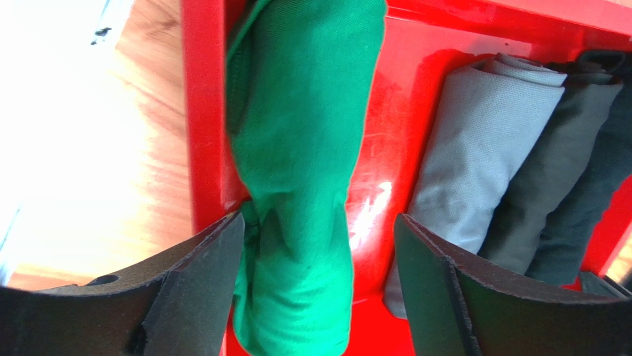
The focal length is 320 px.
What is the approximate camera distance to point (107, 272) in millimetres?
206

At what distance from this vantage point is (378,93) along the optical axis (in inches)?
8.78

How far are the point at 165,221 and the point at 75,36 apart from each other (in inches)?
4.43

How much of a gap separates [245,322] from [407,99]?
18.8cm

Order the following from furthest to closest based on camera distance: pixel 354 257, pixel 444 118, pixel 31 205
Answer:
pixel 354 257 > pixel 444 118 > pixel 31 205

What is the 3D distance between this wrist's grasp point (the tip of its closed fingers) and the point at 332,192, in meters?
0.03

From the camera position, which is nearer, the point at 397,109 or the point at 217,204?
the point at 217,204

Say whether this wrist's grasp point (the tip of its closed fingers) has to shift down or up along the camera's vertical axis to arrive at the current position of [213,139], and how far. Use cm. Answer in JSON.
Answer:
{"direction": "up", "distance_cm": 3.5}

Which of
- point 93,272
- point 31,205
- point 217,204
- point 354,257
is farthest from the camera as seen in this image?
point 354,257

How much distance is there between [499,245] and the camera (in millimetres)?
289

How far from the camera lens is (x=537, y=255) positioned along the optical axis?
1.056ft

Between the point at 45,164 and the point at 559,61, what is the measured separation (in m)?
0.39

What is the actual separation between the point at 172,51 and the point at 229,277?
125mm

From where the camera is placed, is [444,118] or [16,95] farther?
[444,118]

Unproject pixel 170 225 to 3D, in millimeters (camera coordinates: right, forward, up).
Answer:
(-99, 211, -29)

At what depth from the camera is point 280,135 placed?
0.528 ft

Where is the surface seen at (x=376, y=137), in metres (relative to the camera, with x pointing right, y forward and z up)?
(0.042, 0.238, 0.033)

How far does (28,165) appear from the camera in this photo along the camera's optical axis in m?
0.17

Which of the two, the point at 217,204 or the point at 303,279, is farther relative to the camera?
the point at 303,279

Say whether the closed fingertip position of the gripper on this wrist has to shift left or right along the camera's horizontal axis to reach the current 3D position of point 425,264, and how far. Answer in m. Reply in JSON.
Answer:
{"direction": "right", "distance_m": 0.035}

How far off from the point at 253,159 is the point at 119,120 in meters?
0.08

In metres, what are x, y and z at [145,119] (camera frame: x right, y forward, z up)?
(-0.099, 0.180, 0.035)

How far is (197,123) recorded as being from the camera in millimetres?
122

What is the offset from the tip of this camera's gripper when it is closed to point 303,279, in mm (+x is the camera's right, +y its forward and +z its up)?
(-9, 28, -35)

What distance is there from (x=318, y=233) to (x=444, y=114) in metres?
0.14

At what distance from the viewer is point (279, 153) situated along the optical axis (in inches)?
6.46

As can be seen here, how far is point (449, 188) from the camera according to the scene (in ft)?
0.81
